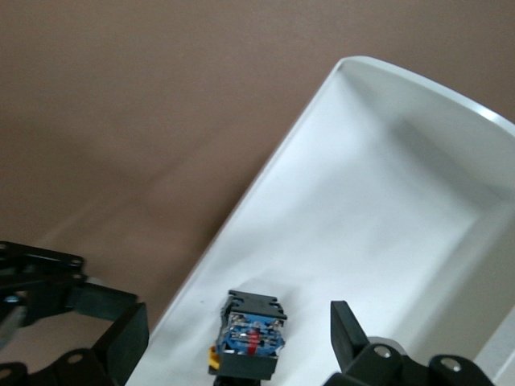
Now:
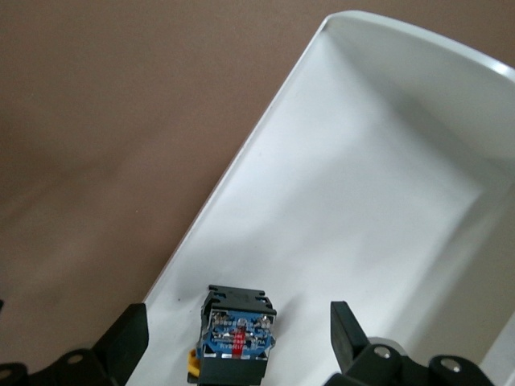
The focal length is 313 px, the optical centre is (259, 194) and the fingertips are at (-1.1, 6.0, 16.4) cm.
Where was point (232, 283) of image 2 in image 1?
[249, 289]
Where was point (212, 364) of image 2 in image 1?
[230, 360]
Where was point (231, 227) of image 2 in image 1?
[250, 239]
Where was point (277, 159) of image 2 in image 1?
[293, 182]
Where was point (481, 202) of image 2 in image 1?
[480, 224]
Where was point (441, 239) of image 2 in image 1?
[442, 255]
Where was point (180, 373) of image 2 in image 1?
[202, 365]
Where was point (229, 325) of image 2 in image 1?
[246, 326]
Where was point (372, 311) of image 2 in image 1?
[380, 313]
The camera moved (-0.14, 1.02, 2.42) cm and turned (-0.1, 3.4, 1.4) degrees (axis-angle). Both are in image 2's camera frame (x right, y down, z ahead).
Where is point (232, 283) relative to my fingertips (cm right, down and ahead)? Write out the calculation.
In image 1: (249, 289)
Lens distortion: small
Without the rotation = (249, 289) rotated by (0.1, -3.4, -1.4) degrees = (233, 289)
Parallax in y = 289 − 283 = 6 px, too small to triangulate
Depth ≈ 17.7 cm
Right of the camera = (x − centre x) × depth ÷ focal length = (232 − 259) × 17.7 ÷ 313 = -1.5 cm
Down from the camera = (y − centre y) × depth ÷ focal length = (283 − 194) × 17.7 ÷ 313 = 5.0 cm
From the fingertips = (right, down, depth) − fingertips = (-1.5, 5.0, 17.7) − (-1.1, 6.0, 16.4) = (-0.4, -1.0, 1.3) cm
Between the fingers? maybe
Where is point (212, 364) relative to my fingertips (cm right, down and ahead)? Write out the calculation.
In image 1: (230, 360)
Lens distortion: small
Without the rotation = (230, 360) rotated by (0.1, -3.4, -1.4) degrees = (215, 361)
Parallax in x = 215 − 212 = 3 px, too small to triangulate
Depth ≈ 15.1 cm
Right of the camera = (x − centre x) × depth ÷ focal length = (212 − 259) × 15.1 ÷ 313 = -2.3 cm
Down from the camera = (y − centre y) × depth ÷ focal length = (364 − 194) × 15.1 ÷ 313 = 8.2 cm
From the fingertips = (right, down, depth) − fingertips = (-2.3, 8.2, 15.1) − (-1.1, 6.0, 16.4) = (-1.2, 2.2, -1.3) cm
Between the fingers? no
